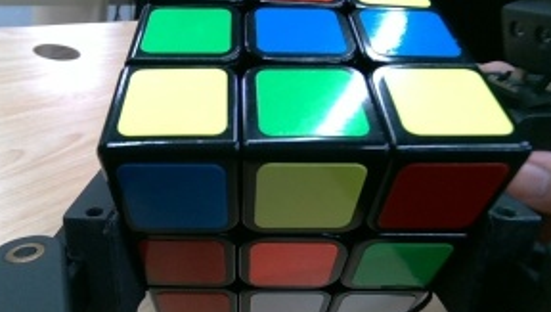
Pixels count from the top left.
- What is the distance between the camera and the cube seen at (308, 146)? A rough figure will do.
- 0.07 meters
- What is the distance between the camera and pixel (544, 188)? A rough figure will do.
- 0.17 meters
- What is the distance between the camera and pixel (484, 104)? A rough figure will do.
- 0.07 meters
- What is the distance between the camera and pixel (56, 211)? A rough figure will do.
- 0.24 meters
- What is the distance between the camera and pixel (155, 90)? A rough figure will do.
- 0.07 meters
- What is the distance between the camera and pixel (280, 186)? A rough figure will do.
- 0.07 meters
